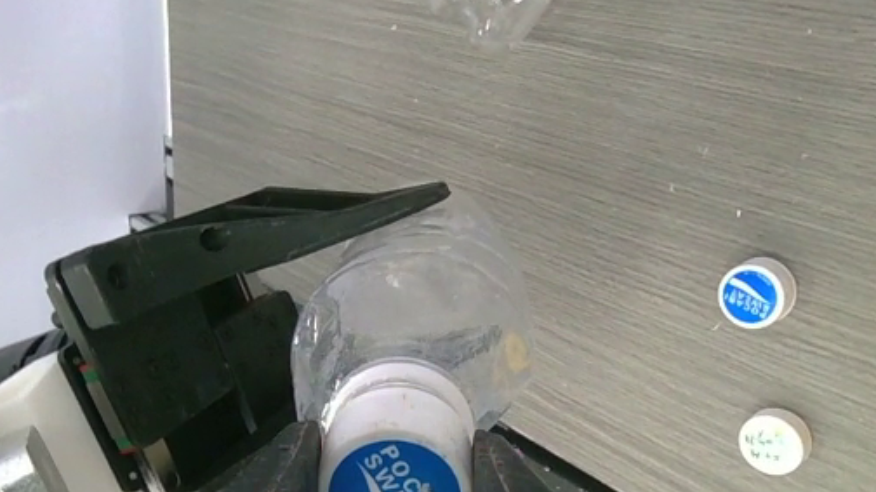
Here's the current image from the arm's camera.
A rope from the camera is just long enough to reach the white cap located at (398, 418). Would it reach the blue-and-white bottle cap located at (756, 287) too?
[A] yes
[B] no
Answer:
[B] no
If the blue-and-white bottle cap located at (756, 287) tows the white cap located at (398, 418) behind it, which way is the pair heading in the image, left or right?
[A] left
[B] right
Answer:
[B] right
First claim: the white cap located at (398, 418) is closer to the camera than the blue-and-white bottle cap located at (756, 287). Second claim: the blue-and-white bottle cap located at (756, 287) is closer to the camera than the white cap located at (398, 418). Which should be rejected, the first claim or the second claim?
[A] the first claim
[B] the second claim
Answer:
[B] the second claim
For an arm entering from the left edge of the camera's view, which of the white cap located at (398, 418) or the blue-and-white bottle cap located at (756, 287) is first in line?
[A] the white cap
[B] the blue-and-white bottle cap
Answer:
[A] the white cap
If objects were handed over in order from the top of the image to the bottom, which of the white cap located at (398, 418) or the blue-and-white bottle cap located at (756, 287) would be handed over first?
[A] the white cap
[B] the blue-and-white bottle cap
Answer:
[B] the blue-and-white bottle cap
